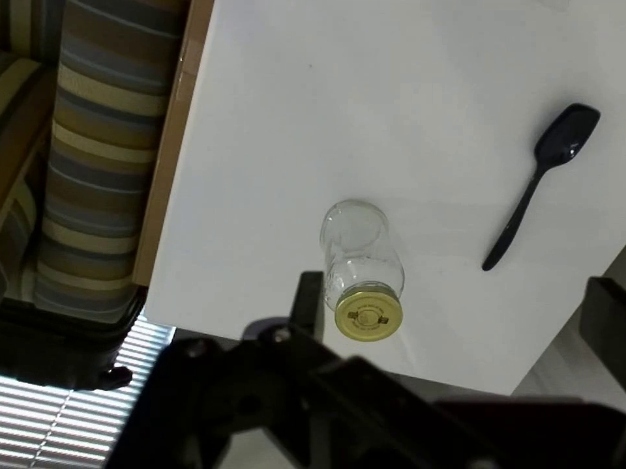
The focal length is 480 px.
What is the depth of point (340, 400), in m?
0.086
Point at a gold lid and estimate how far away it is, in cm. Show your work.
Location: (367, 313)
Edges: (335, 312), (402, 312)
Size in pixels = 402 - 335 = 67 px
True size ≈ 6.3 cm
Depth = focal length × true size / size in pixels = 480 × 6.3 / 67 = 45.1 cm
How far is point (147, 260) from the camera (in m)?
0.634
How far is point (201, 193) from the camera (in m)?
0.569
